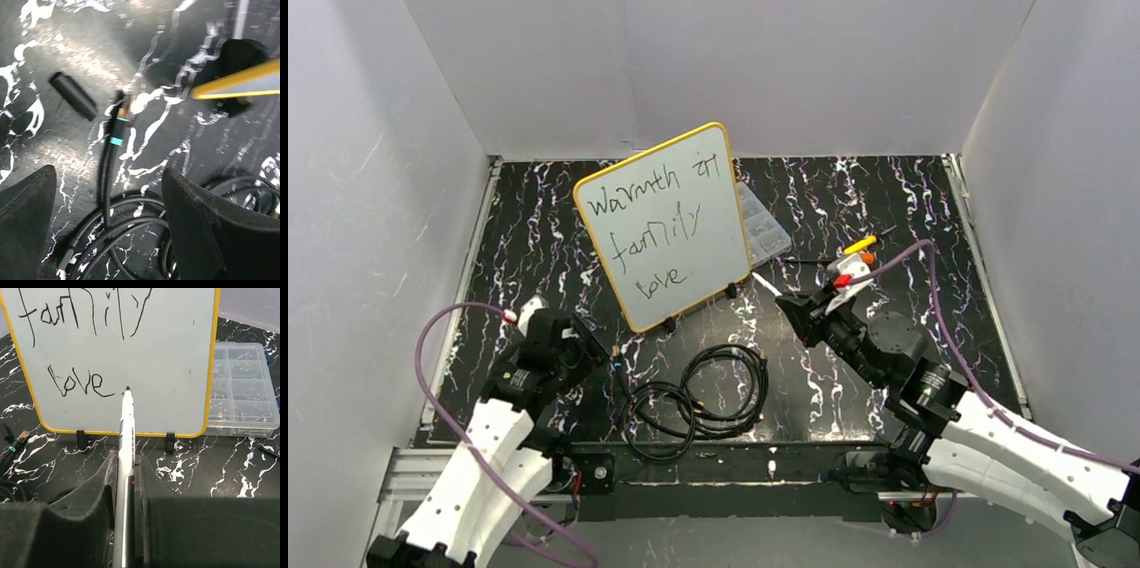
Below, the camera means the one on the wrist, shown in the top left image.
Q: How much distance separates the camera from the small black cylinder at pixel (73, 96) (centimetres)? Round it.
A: I'd say 18 cm.
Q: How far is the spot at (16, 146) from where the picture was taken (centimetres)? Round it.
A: Close to 18 cm.
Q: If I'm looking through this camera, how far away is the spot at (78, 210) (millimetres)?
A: The camera is 219 mm from the spot at (78, 210).
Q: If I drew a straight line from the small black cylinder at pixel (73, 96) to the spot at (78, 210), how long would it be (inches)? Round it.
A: About 4 in, straight-line.
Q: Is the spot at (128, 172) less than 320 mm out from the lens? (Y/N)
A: Y.
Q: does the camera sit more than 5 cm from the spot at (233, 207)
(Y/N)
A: Y.
